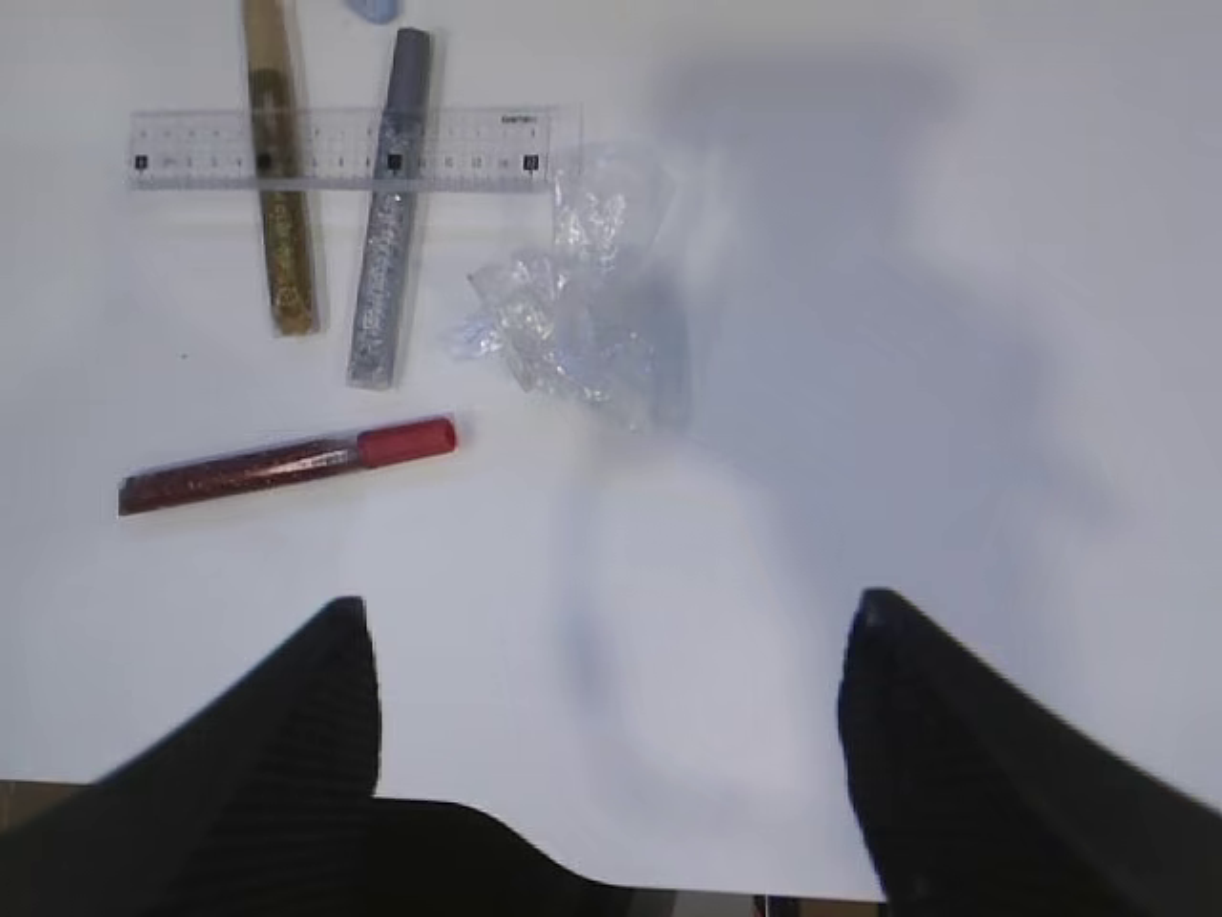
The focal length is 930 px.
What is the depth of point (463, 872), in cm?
34.7
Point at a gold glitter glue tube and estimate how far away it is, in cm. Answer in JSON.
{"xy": [270, 75], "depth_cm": 35.3}
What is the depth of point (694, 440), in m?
0.33
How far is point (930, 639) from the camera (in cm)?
10.2
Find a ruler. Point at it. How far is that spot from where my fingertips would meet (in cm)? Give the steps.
Where the fingertips would meet: at (606, 618), depth ≈ 12.1 cm
Ruler: at (485, 151), depth ≈ 34.0 cm
Forward = object depth - fingertip depth = 34.0 - 12.1 = 21.9 cm
Right of the fingertips ≈ -4.6 cm
Down from the fingertips ≈ -12.3 cm
Distance = sqrt(forward^2 + right^2 + down^2) = sqrt(21.9^2 + (-4.6)^2 + (-12.3)^2) = 25.5 cm
